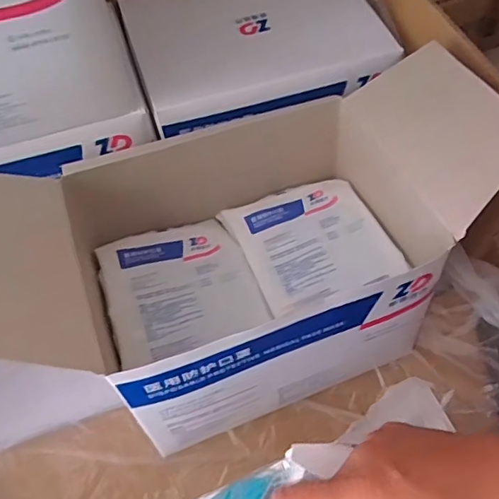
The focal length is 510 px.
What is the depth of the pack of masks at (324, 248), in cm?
48.9
